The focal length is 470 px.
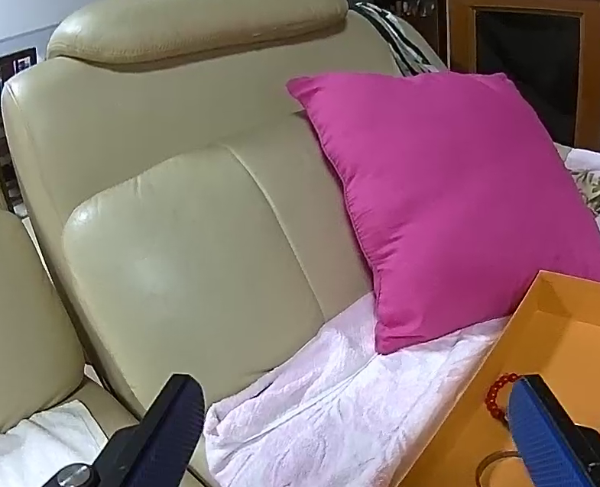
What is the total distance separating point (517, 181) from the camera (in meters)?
0.548

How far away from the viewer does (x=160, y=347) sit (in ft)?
1.639

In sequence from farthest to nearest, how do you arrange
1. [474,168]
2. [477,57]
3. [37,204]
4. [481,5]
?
[477,57] > [481,5] > [37,204] > [474,168]

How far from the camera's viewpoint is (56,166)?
53.9 centimetres

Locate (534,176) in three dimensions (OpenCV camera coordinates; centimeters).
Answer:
(30.9, -9.1, 56.3)

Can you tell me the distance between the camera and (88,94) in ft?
1.832

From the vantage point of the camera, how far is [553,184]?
22.55 inches

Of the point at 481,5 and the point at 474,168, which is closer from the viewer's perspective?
the point at 474,168

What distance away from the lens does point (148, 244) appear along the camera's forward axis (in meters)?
0.513

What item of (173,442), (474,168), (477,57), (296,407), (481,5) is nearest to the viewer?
(173,442)

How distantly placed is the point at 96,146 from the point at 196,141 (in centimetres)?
13.4

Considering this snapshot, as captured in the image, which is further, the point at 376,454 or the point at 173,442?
the point at 376,454

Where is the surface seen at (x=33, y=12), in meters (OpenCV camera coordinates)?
(-2.126, -1.787, 2.906)

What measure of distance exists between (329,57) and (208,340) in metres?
0.536

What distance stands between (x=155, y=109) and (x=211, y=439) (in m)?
0.419

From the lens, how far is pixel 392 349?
1.728 feet

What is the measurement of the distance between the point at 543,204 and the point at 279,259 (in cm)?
34.6

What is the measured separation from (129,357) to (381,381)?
0.933 feet

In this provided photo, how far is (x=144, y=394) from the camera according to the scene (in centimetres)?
50.3

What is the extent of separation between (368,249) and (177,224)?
0.224 meters

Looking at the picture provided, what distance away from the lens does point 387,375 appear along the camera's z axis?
1.620 ft

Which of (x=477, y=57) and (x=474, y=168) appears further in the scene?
(x=477, y=57)

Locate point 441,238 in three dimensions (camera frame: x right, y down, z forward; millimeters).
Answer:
(156, -6, 503)
